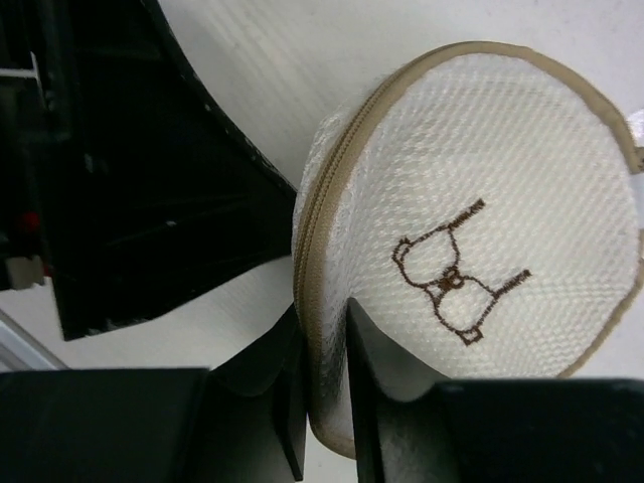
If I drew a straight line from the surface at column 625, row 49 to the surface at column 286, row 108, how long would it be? 19.8 cm
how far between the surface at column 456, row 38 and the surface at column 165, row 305 20.2 cm
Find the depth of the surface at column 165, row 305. 10.9 cm
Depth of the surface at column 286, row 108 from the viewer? 20.9 cm
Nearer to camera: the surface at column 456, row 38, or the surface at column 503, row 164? the surface at column 503, row 164
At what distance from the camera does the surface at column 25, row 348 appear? 21.2 cm
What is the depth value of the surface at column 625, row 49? 22.5 cm
